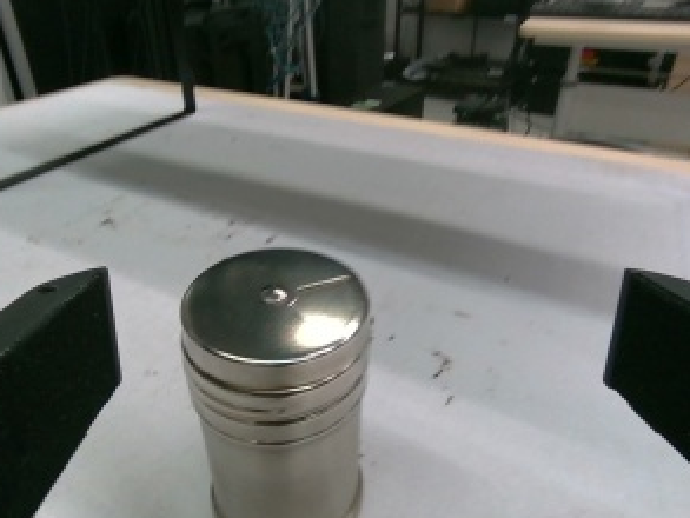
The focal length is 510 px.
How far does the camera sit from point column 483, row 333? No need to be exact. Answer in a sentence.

From the viewpoint of this photo, point column 483, row 333 is 223 mm away.

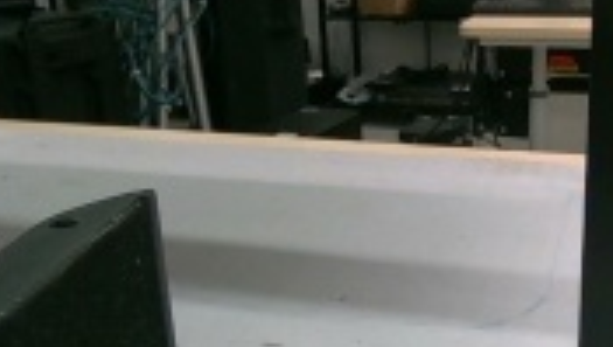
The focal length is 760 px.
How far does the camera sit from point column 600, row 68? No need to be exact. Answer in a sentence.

From the viewpoint of this photo, point column 600, row 68 is 175 mm away.

